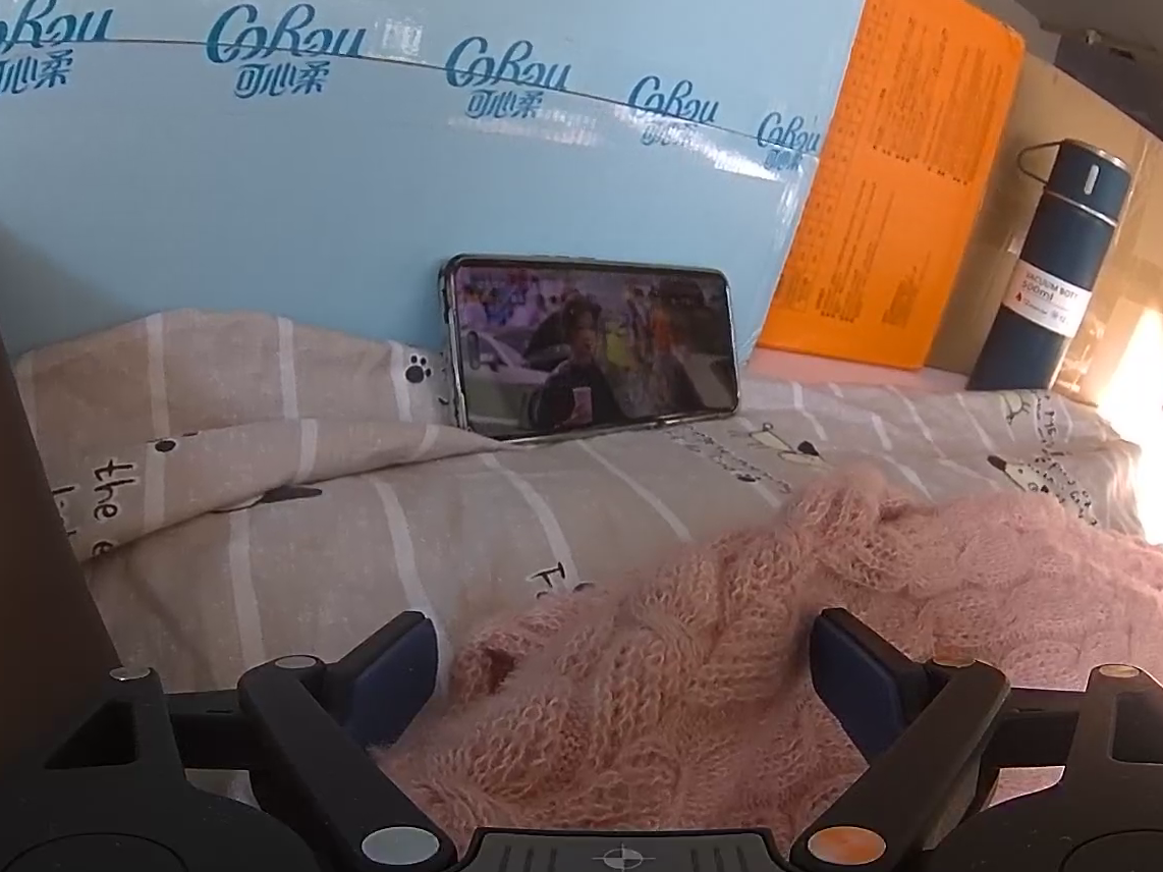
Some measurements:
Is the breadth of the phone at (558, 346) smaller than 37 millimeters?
no
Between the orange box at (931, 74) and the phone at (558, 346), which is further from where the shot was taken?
the orange box
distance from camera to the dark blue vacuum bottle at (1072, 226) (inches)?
18.0 inches
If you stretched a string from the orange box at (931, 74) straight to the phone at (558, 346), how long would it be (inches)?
13.1 inches
